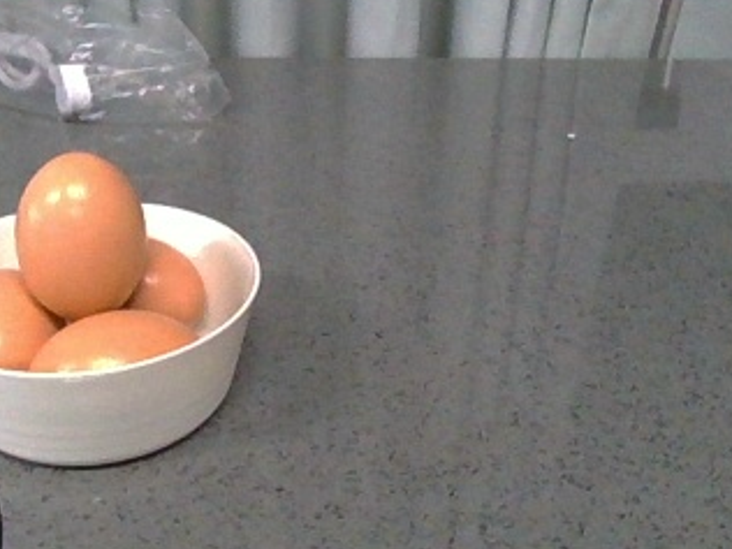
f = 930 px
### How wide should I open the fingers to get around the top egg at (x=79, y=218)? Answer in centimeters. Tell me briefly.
Around 4.0 centimetres across.

